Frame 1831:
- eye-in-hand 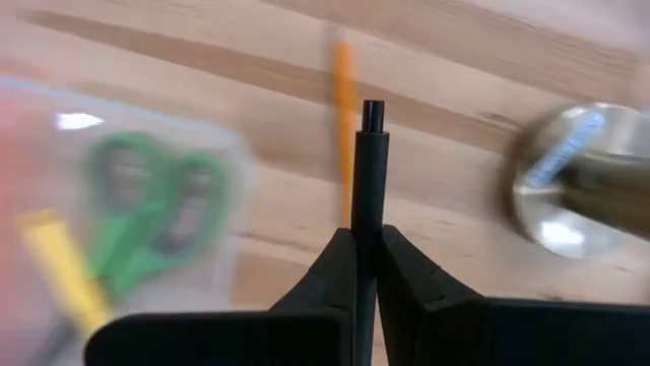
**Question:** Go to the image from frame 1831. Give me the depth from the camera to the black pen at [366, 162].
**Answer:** 9.6 cm

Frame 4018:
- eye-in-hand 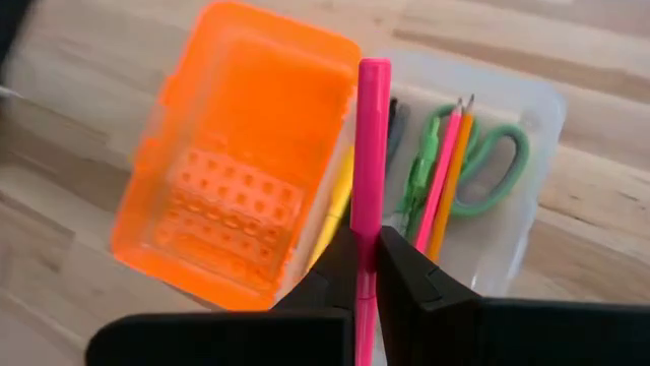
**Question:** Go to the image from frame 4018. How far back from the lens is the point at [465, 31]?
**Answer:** 25.6 cm

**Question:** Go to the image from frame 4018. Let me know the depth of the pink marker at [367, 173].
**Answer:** 9.1 cm

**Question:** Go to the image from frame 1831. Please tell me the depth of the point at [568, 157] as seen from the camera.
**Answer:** 19.3 cm

